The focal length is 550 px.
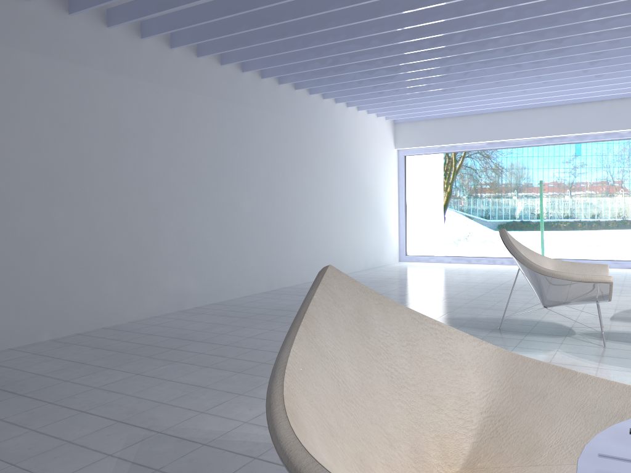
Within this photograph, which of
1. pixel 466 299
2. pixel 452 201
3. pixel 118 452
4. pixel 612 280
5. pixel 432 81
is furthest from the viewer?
pixel 452 201

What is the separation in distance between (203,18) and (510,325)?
3.44 m

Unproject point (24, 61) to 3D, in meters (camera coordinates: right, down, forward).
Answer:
(-2.07, -1.24, 3.89)

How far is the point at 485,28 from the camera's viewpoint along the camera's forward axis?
16.3ft

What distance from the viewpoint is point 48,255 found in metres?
4.05

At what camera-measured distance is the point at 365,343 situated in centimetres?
142

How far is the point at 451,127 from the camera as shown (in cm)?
906

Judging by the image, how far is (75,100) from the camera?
13.9 feet

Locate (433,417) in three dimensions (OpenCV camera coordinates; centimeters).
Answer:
(30, 46, 140)

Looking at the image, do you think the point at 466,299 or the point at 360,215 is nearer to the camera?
the point at 466,299

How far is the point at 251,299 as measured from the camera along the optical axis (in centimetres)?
578

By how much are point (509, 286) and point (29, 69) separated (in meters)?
5.27

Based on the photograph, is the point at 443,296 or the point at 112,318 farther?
the point at 443,296

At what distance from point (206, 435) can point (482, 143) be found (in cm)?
780

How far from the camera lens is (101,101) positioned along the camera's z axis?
4.44m

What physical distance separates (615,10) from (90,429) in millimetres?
4786

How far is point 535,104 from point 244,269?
5322 millimetres

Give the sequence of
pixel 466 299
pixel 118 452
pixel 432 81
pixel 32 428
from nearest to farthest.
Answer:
pixel 118 452 → pixel 32 428 → pixel 466 299 → pixel 432 81

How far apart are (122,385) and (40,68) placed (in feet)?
8.18

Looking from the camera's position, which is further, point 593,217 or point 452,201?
point 452,201

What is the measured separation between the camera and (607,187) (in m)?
9.50

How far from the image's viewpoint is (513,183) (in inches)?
405

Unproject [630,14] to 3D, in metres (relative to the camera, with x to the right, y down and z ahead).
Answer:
(2.69, -1.90, 4.67)
